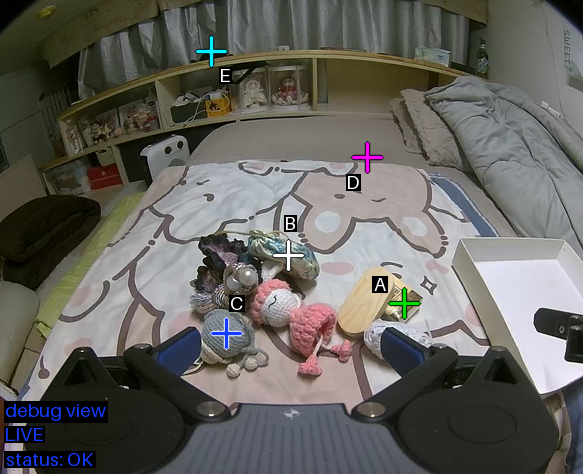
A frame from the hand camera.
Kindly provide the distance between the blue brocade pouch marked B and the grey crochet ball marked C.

11.5 cm

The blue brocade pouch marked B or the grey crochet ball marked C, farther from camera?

the blue brocade pouch

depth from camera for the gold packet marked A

31.9 cm

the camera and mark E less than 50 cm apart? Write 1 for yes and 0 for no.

0

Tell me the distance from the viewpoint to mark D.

74.5 cm

